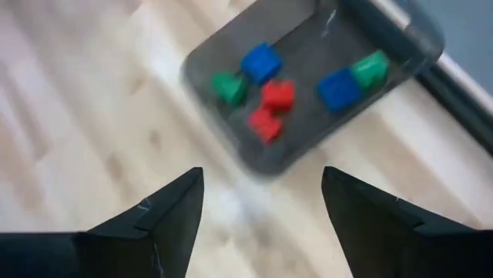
Q: To point my fingers straight at the blue block @ 260,62, up or down in my image?
a. down
b. up
A: b
Q: Tell me how much farther the gripper must advance to line up with the blue block @ 260,62.
a. 19.7cm
b. 40.1cm
c. 57.2cm
d. 28.2cm
A: a
